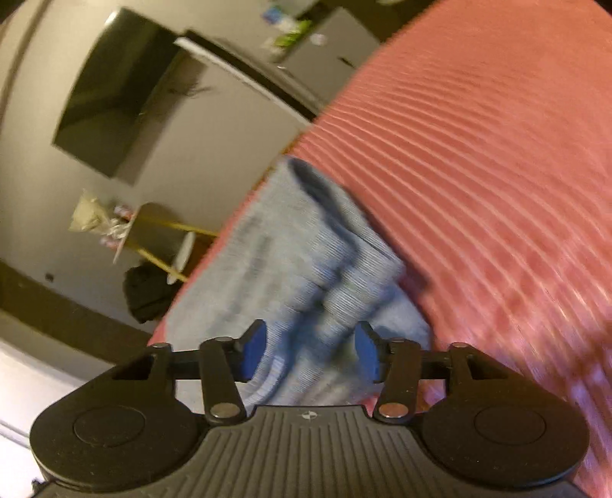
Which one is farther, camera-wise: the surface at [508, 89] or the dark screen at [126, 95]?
the dark screen at [126, 95]

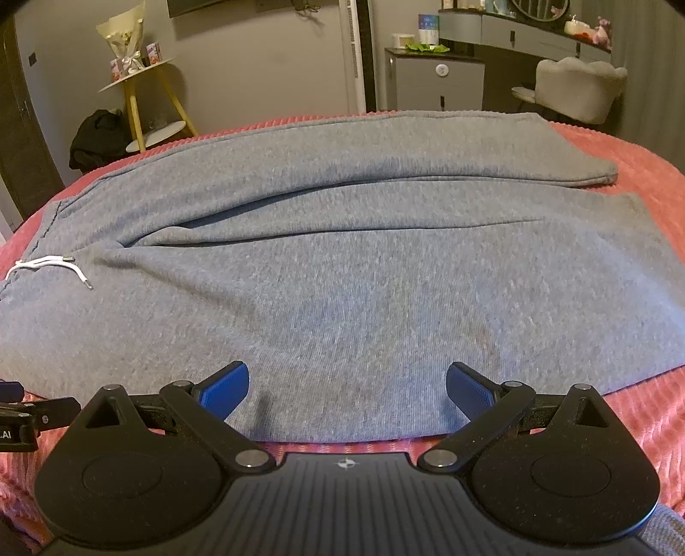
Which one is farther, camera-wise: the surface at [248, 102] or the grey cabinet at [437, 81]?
the surface at [248, 102]

